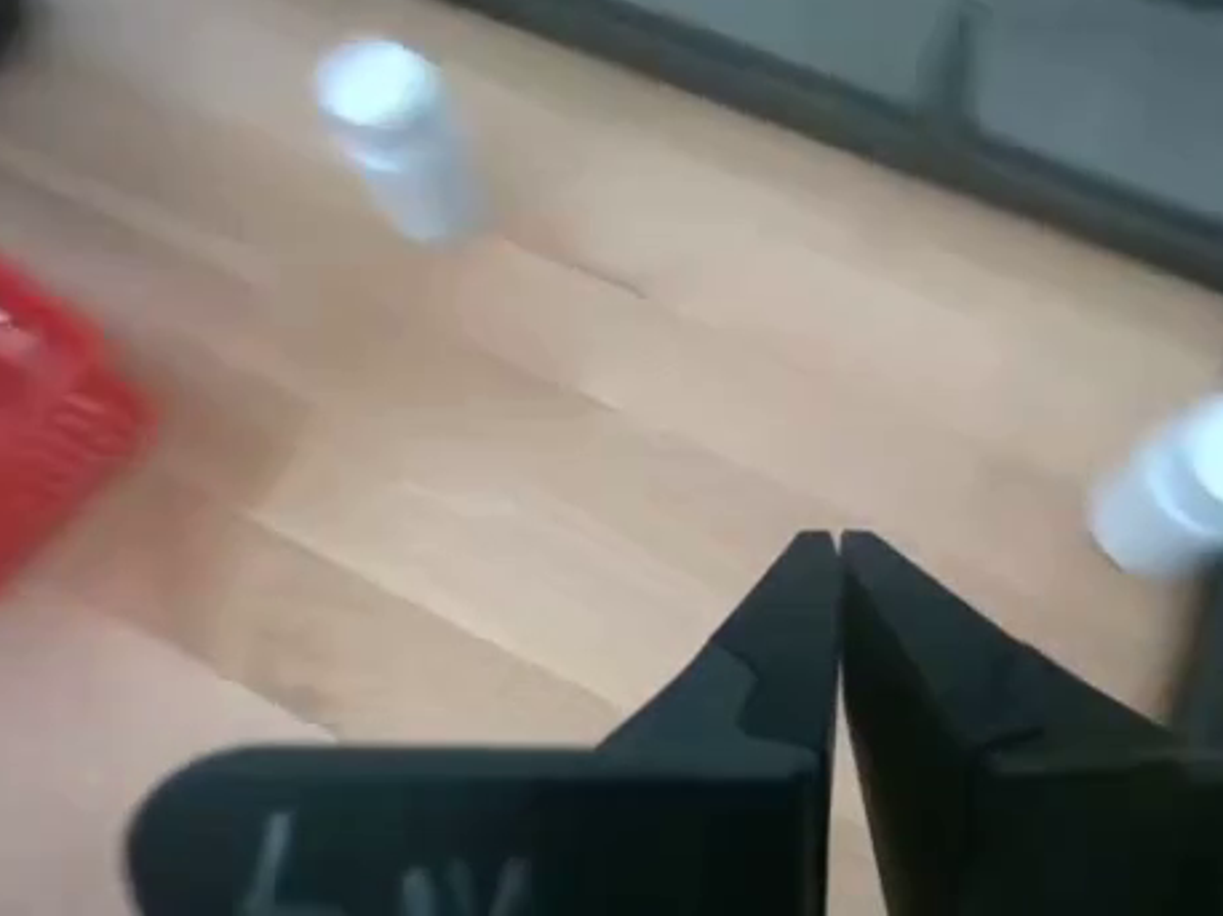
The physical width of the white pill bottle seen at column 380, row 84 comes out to 4.0 centimetres.
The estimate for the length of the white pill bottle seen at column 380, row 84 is 7.7 centimetres.
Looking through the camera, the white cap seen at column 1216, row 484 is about 24.6 centimetres away.
